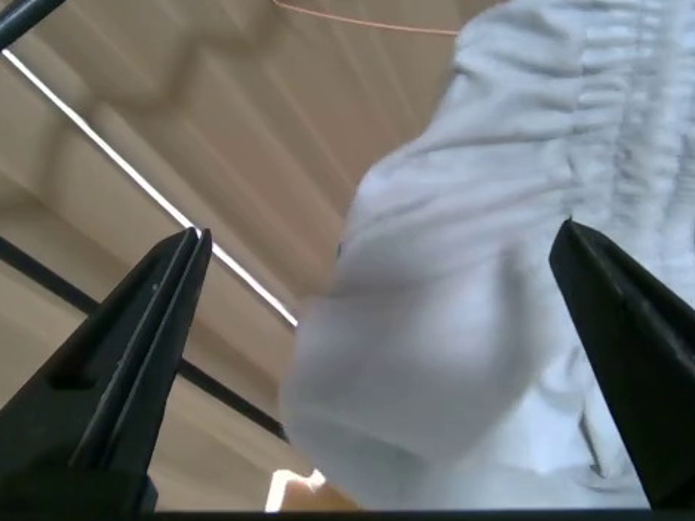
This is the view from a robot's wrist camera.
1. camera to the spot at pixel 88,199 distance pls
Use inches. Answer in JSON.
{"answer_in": 26.5}
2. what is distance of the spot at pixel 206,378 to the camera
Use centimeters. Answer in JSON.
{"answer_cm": 71.8}
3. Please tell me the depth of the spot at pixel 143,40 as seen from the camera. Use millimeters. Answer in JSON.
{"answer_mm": 624}
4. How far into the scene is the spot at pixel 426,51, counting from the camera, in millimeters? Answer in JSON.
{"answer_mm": 888}
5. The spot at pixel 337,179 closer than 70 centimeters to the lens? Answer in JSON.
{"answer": false}
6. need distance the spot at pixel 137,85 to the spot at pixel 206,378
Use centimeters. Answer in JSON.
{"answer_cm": 42.5}
